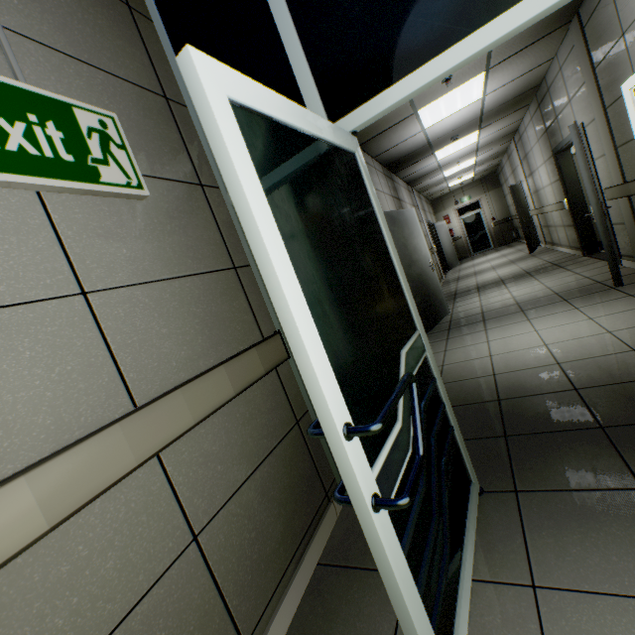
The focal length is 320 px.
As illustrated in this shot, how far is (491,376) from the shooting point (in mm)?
2945

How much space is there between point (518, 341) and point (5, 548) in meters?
4.03

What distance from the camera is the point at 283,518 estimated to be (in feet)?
5.21

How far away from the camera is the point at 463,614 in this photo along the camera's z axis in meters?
1.15

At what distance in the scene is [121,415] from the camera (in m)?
1.09

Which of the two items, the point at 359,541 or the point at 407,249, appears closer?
the point at 359,541

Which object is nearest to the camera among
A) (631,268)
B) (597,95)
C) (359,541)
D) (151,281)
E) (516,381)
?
(151,281)

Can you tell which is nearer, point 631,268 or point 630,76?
point 630,76

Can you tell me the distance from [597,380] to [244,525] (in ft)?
8.37

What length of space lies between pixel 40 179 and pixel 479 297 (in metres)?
6.72

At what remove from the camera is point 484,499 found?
5.47 feet

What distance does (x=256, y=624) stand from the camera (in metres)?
1.30

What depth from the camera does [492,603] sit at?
3.95 feet

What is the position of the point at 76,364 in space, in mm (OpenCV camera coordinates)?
(-772, 151, 1019)

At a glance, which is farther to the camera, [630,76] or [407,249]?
[407,249]

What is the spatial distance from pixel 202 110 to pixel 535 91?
776cm

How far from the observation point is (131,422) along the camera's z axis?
1059mm

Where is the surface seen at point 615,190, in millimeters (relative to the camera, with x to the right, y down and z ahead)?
(3940, -1685, 4195)

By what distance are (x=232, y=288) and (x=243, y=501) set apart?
1044 mm

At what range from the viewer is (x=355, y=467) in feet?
2.76

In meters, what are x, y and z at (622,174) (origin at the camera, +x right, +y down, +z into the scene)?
(3.82, -1.80, 3.98)

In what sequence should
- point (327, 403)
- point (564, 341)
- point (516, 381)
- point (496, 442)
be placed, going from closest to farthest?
point (327, 403), point (496, 442), point (516, 381), point (564, 341)

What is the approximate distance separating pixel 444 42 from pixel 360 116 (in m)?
0.41
